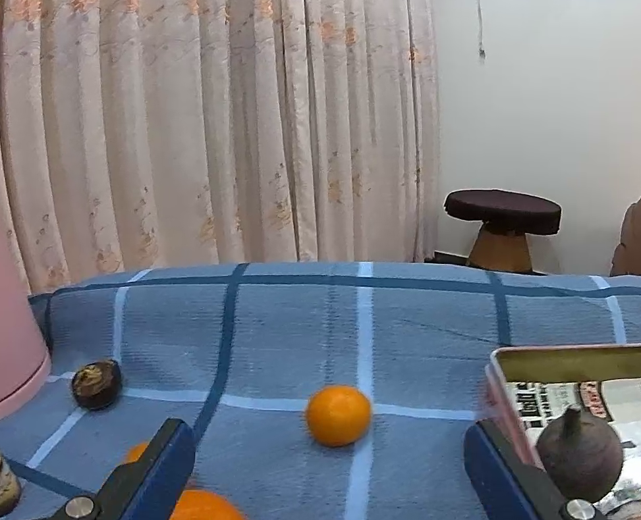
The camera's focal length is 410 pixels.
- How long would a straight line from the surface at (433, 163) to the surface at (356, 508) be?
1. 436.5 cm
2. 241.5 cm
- 2
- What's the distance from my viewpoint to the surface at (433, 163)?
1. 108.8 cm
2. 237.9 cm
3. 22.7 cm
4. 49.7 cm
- 2
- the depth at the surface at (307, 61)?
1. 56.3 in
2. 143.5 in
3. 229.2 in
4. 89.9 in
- 1
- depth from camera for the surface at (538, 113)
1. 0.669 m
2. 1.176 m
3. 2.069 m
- 3
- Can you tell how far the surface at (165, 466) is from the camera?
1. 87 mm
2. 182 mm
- 1
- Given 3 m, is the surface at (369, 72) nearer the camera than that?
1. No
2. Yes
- 2
